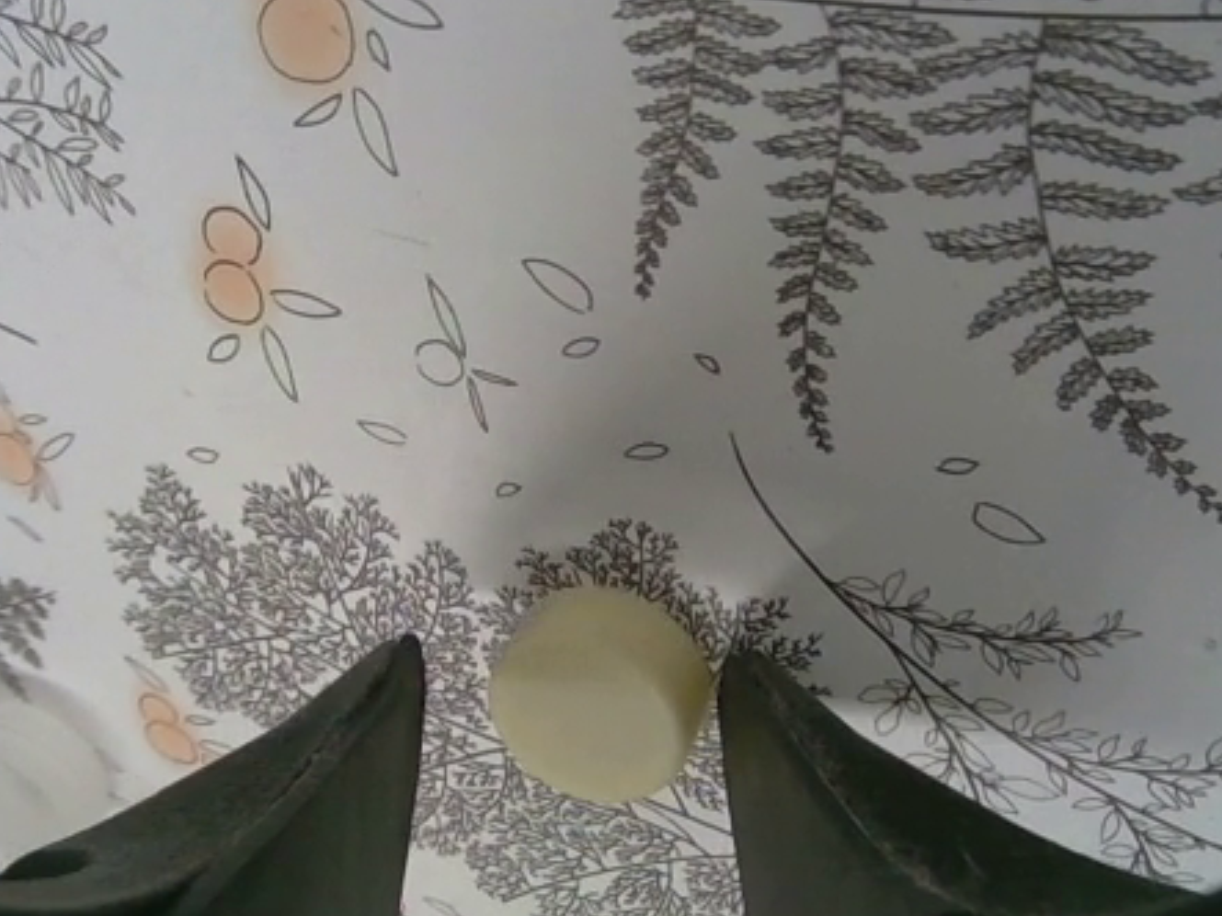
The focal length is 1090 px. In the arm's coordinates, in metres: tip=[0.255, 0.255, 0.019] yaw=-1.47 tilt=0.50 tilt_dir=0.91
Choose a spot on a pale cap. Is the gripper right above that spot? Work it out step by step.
Pale cap: at (602, 693)
Spot straight below the gripper: (569, 667)
Offset right in the image ≈ 0.006 m
Offset up in the image ≈ -0.001 m
Image right, in the arm's axes = (cos(yaw), sin(yaw)) = (cos(-1.47), sin(-1.47)) = (0.101, -0.995)
Image up, in the arm's axes = (-sin(yaw), cos(yaw)) = (0.995, 0.101)
Move = offset right * image right + offset up * image up = 0.006 * (0.101, -0.995) + (-0.001) * (0.995, 0.101) = (0.000, -0.006) m
Target = tip + move = (0.255, 0.255) + (0.000, -0.006) = (0.255, 0.249) m
Distance to move = sqrt(0.000^2 + (-0.006)^2) = 0.006 m
Lined up (within 0.02 m)? 0.006 < 0.02, so yes
